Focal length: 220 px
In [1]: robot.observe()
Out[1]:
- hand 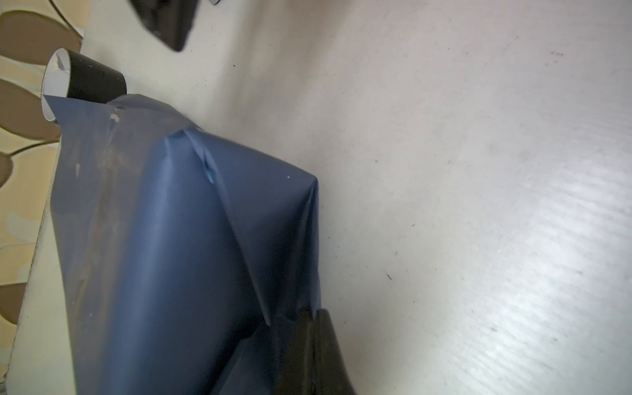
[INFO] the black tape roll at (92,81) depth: 24.6 cm
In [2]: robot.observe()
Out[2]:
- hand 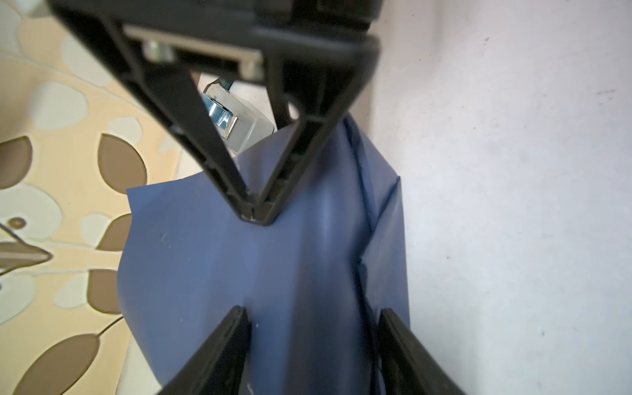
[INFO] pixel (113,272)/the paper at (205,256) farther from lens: pixel (113,272)
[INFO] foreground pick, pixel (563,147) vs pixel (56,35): pixel (563,147)
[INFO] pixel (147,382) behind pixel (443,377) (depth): 26.2 cm
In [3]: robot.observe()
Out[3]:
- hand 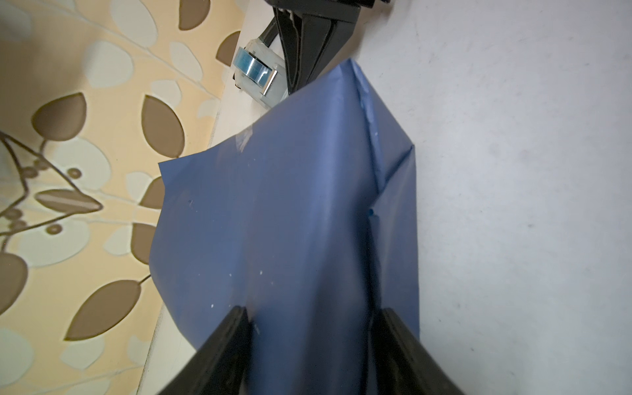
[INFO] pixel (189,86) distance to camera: 47.2 cm
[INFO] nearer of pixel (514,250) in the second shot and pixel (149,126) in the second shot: pixel (514,250) in the second shot
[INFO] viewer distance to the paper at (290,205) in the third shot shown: 8.8 cm
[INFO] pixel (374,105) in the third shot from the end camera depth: 14.3 cm
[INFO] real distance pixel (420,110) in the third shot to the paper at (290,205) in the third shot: 11.2 cm
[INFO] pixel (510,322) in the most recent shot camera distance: 9.3 cm
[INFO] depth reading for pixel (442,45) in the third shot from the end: 12.8 cm
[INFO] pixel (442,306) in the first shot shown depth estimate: 12.1 cm
